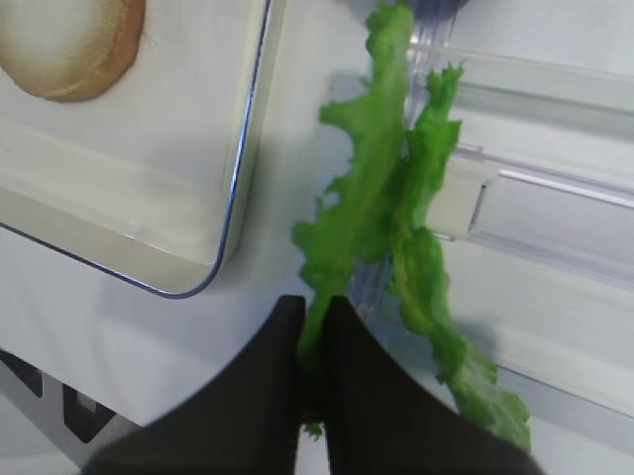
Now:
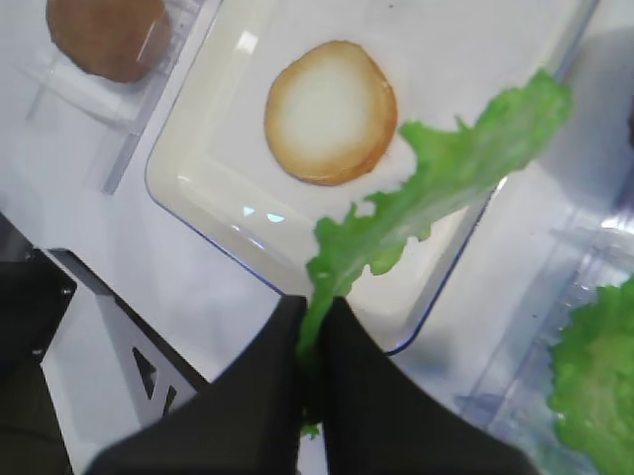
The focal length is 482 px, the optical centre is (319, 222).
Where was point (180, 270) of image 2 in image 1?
out of view
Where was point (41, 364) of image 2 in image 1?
out of view
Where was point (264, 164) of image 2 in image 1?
[17, 93]
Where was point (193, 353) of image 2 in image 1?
[20, 347]
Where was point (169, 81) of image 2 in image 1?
out of view
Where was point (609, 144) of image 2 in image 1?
out of view
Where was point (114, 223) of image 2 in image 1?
out of view
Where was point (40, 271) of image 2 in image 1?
out of view
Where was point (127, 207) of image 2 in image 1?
out of view
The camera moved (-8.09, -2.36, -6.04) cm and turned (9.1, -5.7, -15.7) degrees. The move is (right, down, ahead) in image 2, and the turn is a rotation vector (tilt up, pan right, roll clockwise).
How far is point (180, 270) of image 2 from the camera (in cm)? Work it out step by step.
In image 1: out of view, so can't triangulate
Depth: about 39.0 cm
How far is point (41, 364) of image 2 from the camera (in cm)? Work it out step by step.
In image 1: out of view, so can't triangulate
Depth: about 48.8 cm
